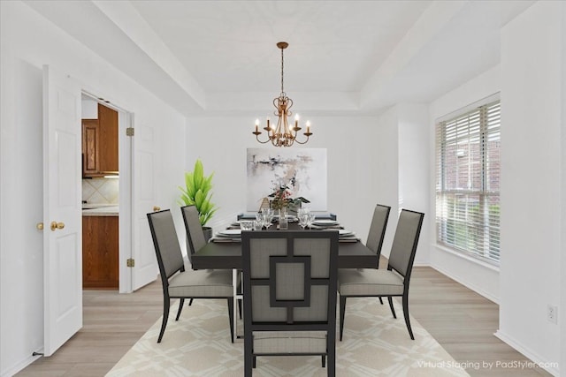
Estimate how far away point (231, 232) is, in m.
3.043
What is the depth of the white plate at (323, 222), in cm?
353.1
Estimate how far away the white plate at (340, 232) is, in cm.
293.8
